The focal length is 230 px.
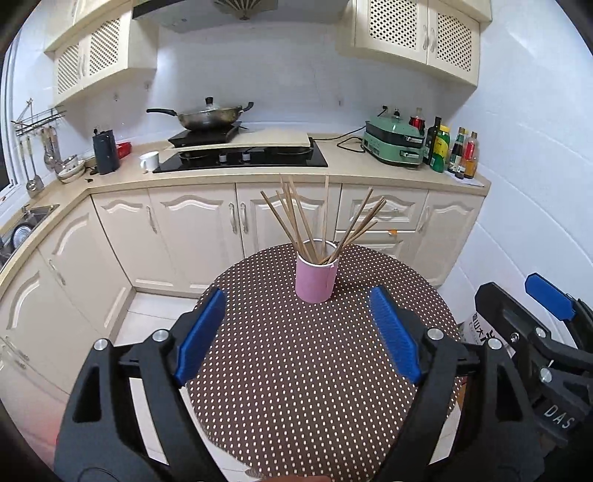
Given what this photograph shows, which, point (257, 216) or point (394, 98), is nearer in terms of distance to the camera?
point (257, 216)

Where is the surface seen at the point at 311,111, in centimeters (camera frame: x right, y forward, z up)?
(7.7, 118.2, 66.6)

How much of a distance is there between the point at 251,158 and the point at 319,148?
0.356 meters

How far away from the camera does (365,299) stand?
45.7 centimetres

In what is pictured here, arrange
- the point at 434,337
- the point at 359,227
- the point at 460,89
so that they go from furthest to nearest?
the point at 460,89 > the point at 359,227 > the point at 434,337

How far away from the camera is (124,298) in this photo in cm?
102.8

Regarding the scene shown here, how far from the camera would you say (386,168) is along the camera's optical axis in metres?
0.909

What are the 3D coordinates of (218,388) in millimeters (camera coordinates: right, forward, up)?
(-128, 288, -258)

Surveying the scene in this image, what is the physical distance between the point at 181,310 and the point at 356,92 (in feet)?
5.306

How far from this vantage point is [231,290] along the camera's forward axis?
47.0 cm

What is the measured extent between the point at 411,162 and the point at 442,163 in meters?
0.195

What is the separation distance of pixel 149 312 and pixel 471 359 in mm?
1499

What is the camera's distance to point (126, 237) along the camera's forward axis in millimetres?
931

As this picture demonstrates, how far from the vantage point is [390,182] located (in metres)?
0.837

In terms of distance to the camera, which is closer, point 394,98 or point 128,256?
point 128,256

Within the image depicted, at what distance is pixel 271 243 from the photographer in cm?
98.9

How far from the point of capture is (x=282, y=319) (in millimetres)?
415
